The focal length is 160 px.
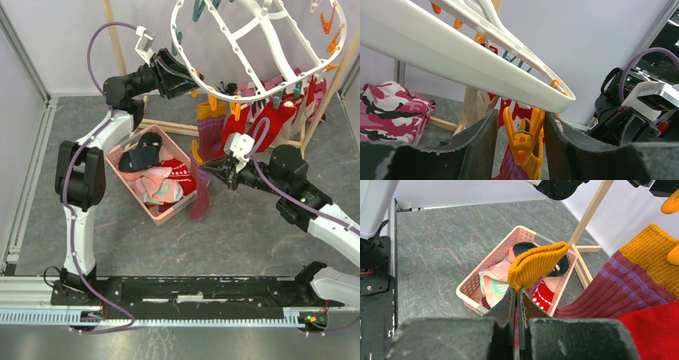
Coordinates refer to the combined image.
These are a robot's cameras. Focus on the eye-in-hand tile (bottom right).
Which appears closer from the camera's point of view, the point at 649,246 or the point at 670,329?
the point at 670,329

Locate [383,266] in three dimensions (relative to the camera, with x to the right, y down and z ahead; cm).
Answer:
(-36.0, -1.2, 42.7)

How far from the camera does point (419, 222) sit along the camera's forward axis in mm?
561

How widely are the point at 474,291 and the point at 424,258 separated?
19.3cm

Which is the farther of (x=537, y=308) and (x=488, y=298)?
(x=488, y=298)

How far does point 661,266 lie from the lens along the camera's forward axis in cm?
17.0

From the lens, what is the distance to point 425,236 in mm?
529

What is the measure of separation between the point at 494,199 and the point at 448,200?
20.3 cm

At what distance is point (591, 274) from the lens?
0.555 metres

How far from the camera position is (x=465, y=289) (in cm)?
37.9

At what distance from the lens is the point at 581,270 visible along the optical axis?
1.755 ft

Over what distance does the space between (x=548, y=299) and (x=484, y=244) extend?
28.3 cm

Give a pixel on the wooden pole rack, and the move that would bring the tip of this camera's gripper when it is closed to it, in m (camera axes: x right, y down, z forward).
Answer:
(589,212), offset (0.204, -0.184, 0.312)

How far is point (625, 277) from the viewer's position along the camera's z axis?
0.667ft

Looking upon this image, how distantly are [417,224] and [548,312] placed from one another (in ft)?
1.705

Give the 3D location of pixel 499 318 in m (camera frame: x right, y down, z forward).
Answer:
(-0.009, 0.022, 0.076)

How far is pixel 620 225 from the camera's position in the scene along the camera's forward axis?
593 mm
